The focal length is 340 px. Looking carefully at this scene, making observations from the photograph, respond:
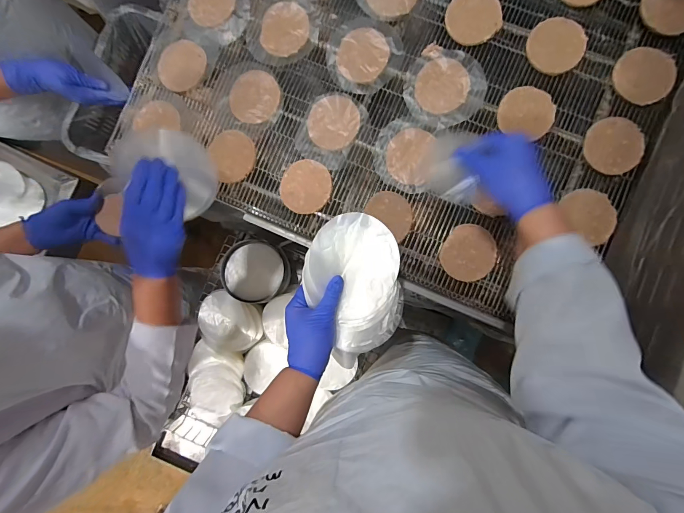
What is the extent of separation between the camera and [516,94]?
524 mm

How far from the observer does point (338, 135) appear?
0.543m

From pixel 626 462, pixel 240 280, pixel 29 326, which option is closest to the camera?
pixel 626 462

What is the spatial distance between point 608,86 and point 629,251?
0.281m

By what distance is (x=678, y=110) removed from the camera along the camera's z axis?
44.3cm

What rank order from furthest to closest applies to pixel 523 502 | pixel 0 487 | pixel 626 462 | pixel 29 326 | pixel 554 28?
pixel 554 28 → pixel 29 326 → pixel 0 487 → pixel 626 462 → pixel 523 502

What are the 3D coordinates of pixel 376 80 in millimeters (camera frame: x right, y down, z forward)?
(55, -284, 548)

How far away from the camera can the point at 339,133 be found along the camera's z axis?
0.542m

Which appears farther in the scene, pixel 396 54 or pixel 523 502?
pixel 396 54

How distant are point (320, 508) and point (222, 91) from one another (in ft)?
1.937

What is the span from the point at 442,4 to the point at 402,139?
0.764 feet

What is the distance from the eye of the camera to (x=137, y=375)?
504 mm

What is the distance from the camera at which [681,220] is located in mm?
372

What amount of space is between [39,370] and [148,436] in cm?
17.2

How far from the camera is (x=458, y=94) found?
53.0 centimetres

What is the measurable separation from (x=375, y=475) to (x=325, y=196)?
15.97 inches

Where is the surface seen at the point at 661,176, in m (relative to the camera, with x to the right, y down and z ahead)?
(0.397, -0.099, 0.421)

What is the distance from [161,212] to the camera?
0.444m

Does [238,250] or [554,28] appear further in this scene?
[238,250]

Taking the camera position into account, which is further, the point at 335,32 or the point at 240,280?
the point at 240,280

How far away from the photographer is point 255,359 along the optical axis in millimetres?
825

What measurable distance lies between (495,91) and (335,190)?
0.977 feet

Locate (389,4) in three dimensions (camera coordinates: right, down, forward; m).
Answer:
(0.077, -0.408, 0.547)
